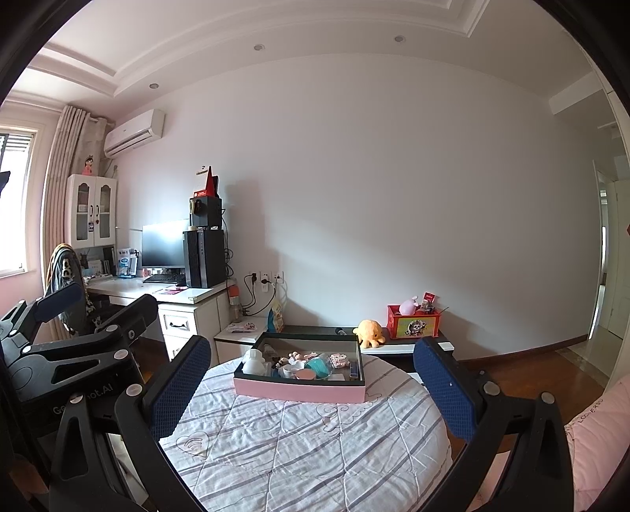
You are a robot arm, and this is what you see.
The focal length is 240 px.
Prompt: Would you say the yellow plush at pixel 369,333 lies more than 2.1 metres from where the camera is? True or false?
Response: false

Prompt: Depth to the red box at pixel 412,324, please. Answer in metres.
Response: Roughly 1.362 metres.

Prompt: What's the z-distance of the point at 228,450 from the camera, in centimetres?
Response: 29.7 centimetres from the camera.

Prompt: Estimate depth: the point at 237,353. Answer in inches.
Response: 53.4 inches or so.

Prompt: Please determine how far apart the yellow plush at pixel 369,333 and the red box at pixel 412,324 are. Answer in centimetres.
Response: Looks like 29.2 centimetres.

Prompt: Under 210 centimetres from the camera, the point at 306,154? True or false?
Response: true

